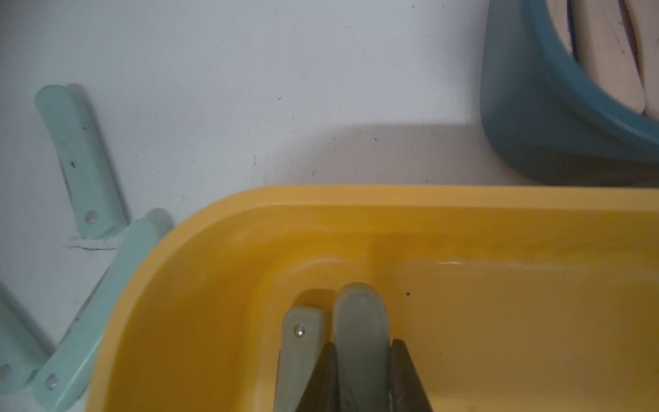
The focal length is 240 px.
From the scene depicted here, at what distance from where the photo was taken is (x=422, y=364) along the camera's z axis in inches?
4.36

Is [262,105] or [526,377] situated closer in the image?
[526,377]

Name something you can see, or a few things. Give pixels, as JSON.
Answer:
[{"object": "glossy yellow tub", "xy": [435, 197]}]

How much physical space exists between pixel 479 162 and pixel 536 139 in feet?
0.11

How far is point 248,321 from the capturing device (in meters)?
0.12

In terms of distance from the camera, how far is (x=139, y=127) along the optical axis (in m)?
0.15

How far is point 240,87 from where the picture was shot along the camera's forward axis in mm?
150

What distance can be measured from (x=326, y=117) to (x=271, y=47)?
5.7 cm

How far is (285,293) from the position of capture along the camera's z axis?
12.5cm

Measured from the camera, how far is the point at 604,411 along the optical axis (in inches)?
3.86

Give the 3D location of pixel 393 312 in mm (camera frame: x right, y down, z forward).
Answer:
(32, 49, 117)

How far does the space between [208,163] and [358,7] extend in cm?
12.7

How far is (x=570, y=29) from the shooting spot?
0.422 ft

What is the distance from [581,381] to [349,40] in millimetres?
201

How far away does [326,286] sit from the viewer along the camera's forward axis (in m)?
0.12

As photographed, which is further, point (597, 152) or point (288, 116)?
point (288, 116)

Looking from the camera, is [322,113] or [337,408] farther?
[322,113]

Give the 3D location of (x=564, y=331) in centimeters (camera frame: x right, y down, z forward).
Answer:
(10.9, 5.4, 10.6)
